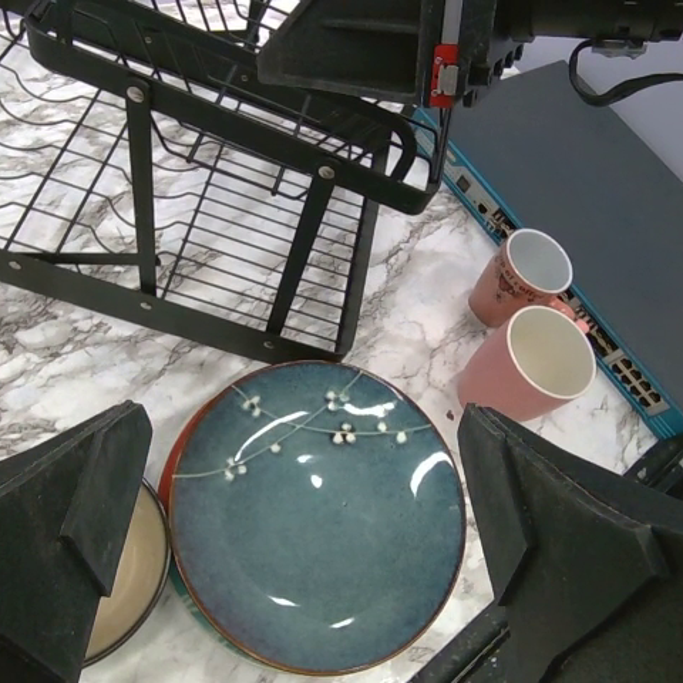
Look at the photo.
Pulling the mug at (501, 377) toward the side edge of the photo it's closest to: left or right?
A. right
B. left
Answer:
A
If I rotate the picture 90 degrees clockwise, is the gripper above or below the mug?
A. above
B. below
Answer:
A
